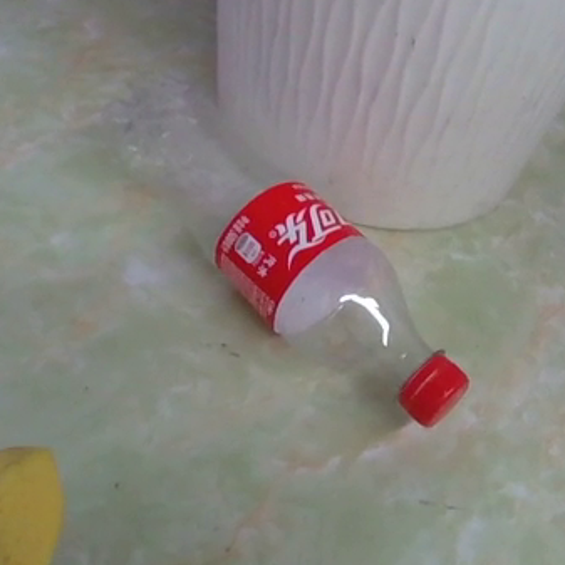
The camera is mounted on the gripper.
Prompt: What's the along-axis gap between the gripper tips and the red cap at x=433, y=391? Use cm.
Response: Estimated 14.2 centimetres.

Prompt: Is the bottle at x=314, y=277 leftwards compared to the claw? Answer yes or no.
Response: yes

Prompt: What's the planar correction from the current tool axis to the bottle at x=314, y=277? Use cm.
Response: Go 3.3 centimetres left and 8.7 centimetres down.

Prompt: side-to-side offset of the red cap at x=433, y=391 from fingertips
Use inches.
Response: It comes to 0.7 inches right.

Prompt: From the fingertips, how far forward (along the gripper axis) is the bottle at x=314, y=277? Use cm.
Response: 17.8 centimetres.

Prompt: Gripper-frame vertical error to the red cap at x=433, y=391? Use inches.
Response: Go 4.7 inches down.

